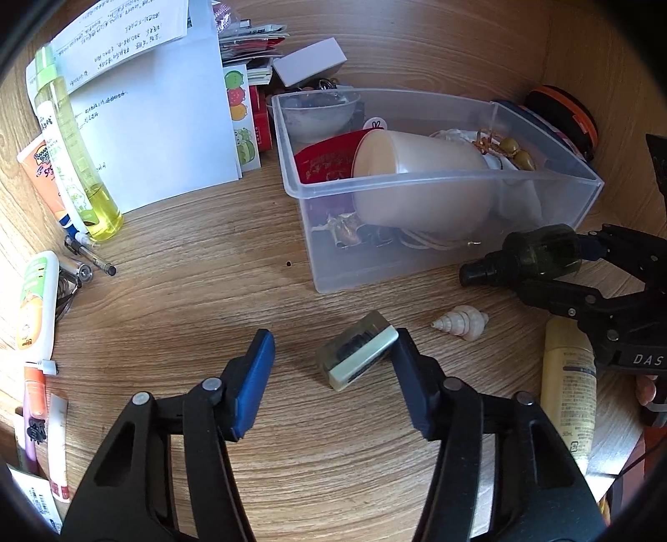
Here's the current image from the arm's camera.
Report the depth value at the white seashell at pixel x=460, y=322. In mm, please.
Somewhere near 116 millimetres.
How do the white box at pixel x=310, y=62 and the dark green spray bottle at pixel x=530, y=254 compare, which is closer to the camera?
The dark green spray bottle is closer.
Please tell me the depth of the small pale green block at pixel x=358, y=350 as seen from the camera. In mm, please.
Close to 98 millimetres.
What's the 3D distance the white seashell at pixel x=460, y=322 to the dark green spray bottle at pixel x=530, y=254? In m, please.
Just about 0.062 metres.
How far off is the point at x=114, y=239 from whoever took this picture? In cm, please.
I'd estimate 17.6 centimetres.
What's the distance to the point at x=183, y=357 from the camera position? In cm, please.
Close to 11.6 centimetres.
